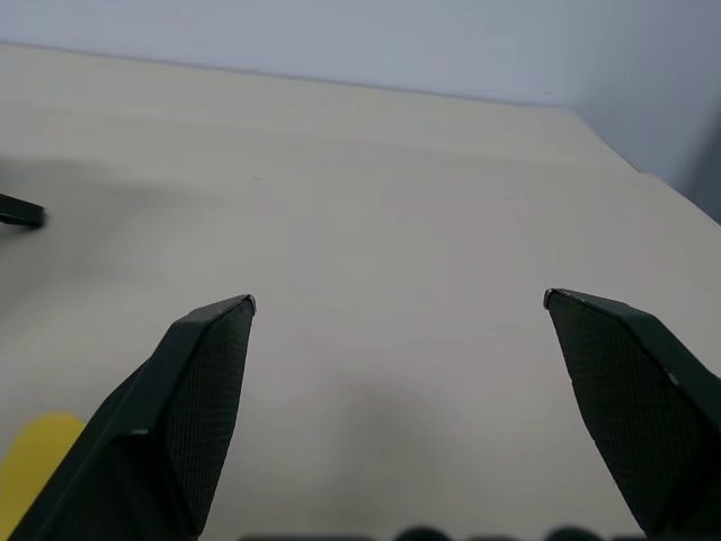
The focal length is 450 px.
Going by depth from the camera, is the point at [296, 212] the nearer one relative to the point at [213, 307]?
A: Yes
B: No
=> B
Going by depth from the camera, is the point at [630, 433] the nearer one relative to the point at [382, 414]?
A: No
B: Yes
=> B
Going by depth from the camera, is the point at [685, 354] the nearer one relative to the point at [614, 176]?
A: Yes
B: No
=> A
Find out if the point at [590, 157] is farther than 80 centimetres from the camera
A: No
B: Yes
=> A
